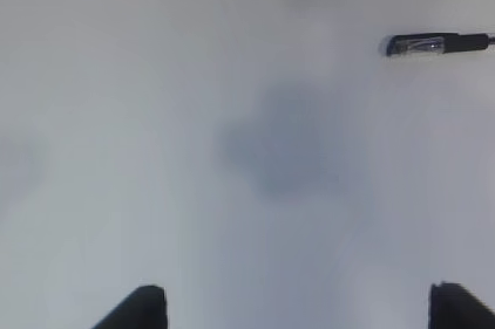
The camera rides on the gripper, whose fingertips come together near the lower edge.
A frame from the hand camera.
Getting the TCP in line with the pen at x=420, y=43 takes 77 mm to the right and 20 mm up.
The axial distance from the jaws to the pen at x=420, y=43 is 262 mm.
